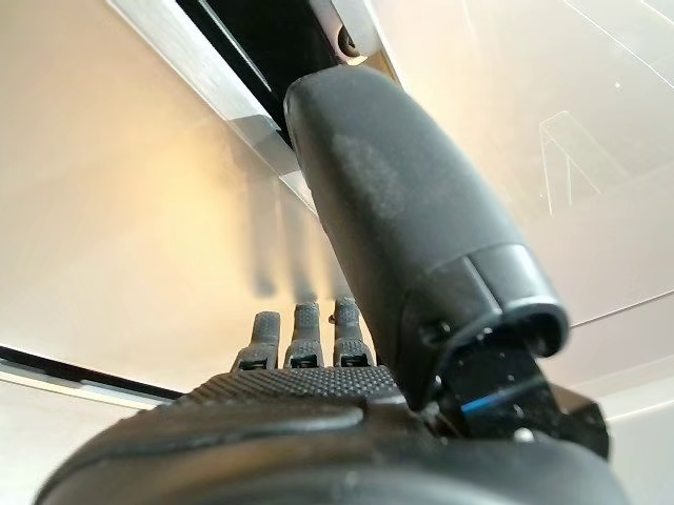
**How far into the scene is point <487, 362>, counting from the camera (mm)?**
around 53 mm

